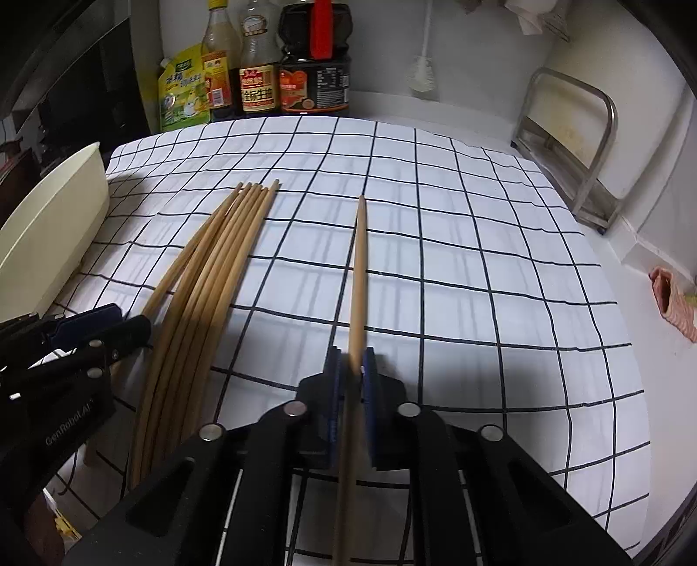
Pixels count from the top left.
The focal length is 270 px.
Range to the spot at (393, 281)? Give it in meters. 0.160 meters
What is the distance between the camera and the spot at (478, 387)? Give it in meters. 0.122 meters
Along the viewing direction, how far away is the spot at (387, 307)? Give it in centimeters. 14.9 centimeters
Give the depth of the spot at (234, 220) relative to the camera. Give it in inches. 7.2 inches
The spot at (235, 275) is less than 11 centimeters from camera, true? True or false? false
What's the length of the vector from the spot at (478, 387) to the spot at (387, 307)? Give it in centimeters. 6.7 centimeters
